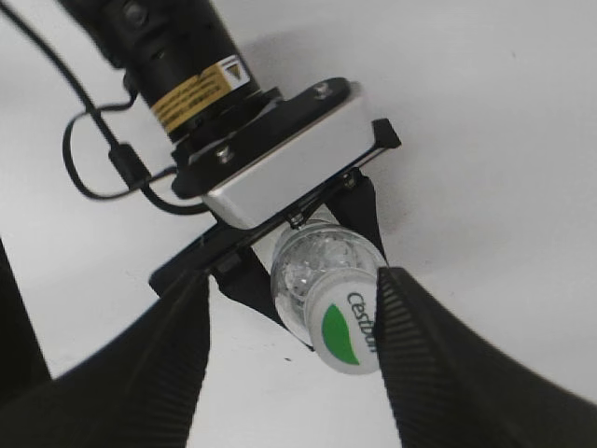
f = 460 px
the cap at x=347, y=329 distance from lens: 5.8 in
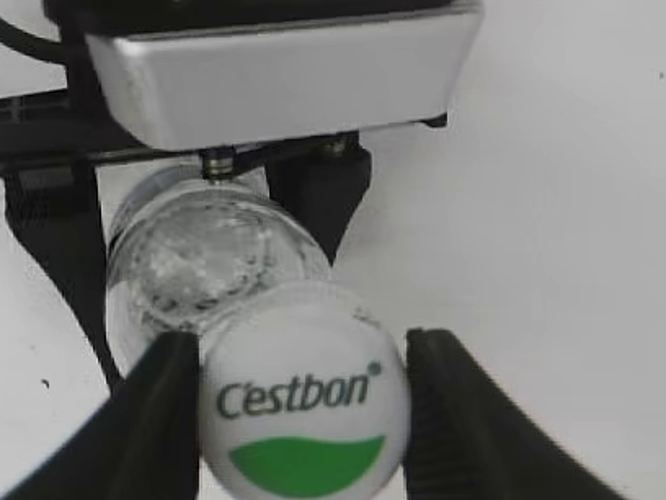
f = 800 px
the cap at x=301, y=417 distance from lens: 4.3 in
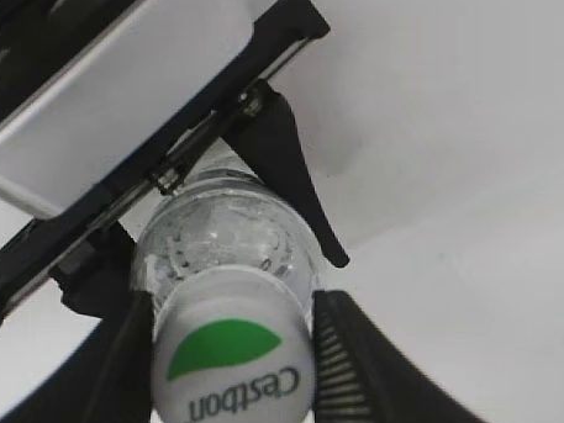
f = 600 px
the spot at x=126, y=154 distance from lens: 5.0 in
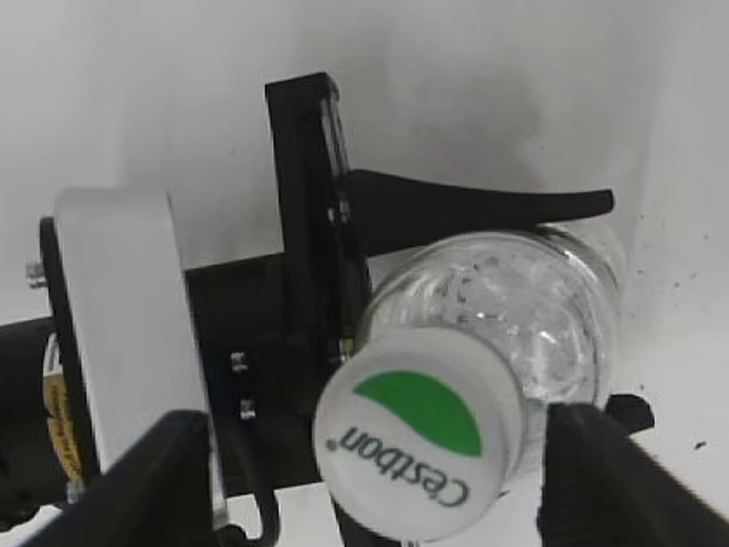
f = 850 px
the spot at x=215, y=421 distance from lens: 8.3 in
